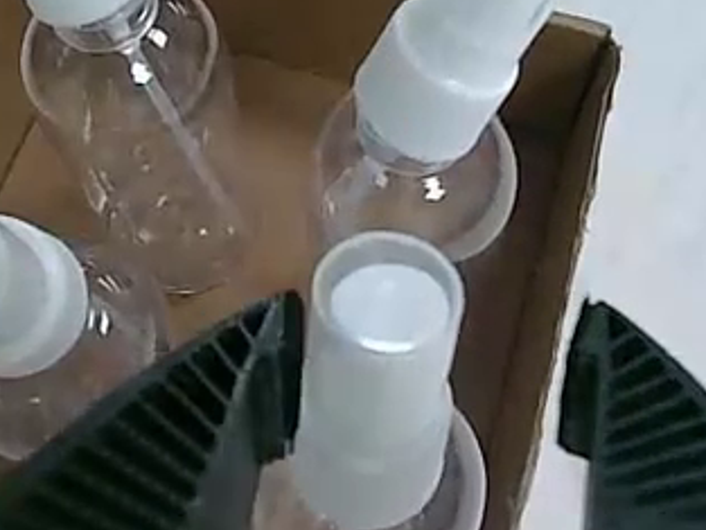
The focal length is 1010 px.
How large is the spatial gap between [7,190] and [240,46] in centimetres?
7.7

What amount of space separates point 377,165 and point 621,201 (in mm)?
126

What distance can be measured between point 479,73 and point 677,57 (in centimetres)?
17.0

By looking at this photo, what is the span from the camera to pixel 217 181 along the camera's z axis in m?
0.238

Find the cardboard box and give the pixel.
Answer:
(542, 244)

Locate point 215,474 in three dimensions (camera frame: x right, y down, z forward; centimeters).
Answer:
(-1.4, 2.2, 10.7)

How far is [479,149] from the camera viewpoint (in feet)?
0.615

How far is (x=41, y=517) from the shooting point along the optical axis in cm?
9.5

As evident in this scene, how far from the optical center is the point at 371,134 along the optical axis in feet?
0.564

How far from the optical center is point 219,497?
10.8cm

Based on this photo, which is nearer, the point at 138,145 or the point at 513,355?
the point at 138,145

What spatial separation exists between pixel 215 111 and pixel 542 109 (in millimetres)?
104

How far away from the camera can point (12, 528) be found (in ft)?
0.308

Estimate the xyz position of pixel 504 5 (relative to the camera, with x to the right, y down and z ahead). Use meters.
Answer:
(0.021, -0.037, 0.142)

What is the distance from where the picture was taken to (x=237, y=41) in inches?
11.40

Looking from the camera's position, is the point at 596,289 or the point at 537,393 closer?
the point at 537,393

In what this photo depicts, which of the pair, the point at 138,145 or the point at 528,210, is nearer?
the point at 138,145

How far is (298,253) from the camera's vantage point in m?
0.282
